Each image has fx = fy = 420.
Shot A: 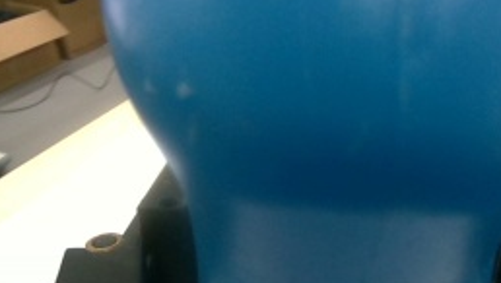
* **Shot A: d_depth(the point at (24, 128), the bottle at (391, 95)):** 1778 mm.
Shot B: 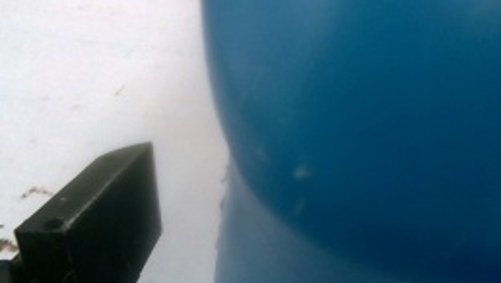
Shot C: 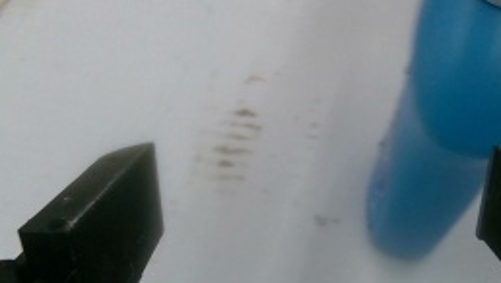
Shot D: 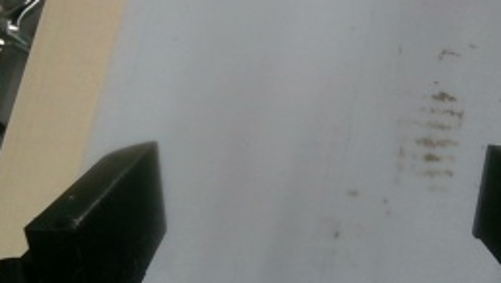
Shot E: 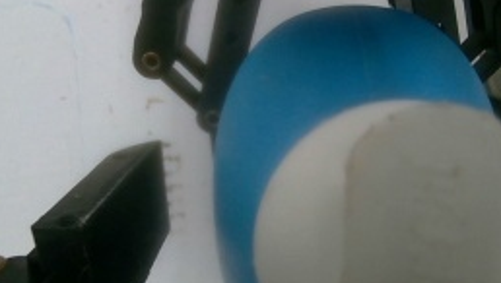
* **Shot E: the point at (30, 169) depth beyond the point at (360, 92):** 278 mm.
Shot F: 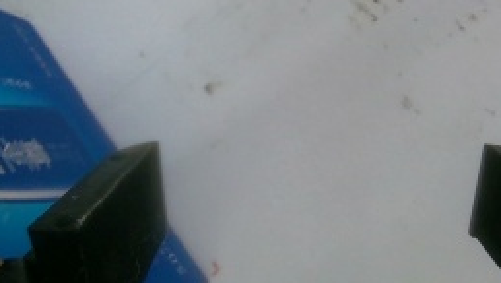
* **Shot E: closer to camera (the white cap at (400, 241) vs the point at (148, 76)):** The white cap at (400, 241).
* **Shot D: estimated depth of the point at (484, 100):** 290 mm.
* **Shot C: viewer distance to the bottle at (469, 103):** 146 mm.
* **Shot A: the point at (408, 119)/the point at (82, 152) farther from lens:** The point at (82, 152).
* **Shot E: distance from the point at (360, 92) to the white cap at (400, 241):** 31 mm.
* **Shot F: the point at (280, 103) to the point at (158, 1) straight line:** 120 mm.
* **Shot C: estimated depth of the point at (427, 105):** 157 mm.
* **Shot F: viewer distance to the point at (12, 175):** 206 mm.
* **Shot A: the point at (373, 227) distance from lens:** 55 mm.
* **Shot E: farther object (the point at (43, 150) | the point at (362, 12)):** The point at (43, 150).
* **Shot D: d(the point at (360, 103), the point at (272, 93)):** 66 mm.
